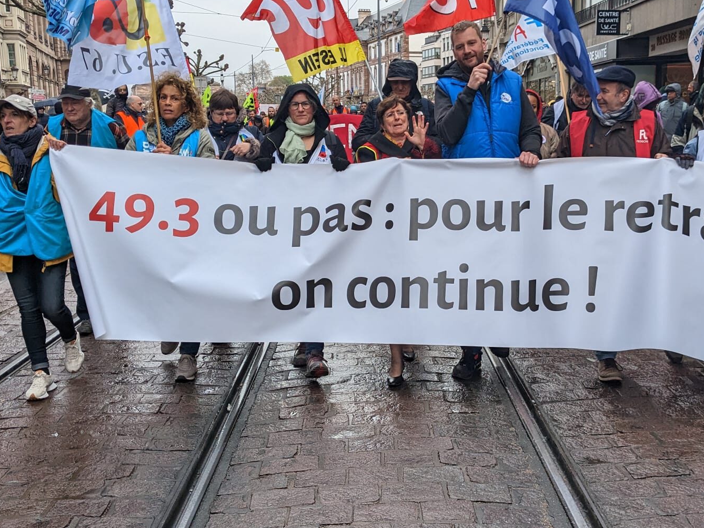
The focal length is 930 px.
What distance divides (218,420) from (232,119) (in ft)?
9.78

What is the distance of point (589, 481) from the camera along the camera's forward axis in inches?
171

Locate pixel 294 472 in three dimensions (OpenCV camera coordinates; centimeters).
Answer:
(-28, 102, 459)

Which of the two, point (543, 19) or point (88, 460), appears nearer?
point (88, 460)

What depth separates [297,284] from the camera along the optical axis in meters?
5.64

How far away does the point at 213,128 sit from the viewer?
7.52 meters

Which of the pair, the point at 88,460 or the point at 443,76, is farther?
the point at 443,76

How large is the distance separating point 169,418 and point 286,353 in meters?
1.68

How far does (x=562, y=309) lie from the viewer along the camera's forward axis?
18.0 ft

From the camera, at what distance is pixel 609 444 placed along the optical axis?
4.85 metres

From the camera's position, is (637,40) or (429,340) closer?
(429,340)

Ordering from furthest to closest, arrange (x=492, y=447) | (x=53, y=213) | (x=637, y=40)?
(x=637, y=40), (x=53, y=213), (x=492, y=447)

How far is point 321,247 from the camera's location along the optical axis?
562 cm

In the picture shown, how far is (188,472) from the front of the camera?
4.54 metres

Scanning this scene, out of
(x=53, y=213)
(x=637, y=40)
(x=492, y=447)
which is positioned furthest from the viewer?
(x=637, y=40)

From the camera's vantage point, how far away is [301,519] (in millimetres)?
4049

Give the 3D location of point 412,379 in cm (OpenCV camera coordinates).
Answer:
(41, 77, 621)

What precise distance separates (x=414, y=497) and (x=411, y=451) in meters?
0.60

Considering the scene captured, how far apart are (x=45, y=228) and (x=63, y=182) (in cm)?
31

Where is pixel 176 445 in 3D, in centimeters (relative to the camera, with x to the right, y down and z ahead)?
(-94, 97, 503)

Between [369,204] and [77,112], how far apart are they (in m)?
2.24

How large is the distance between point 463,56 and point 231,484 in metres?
2.92

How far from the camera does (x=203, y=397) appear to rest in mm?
5901
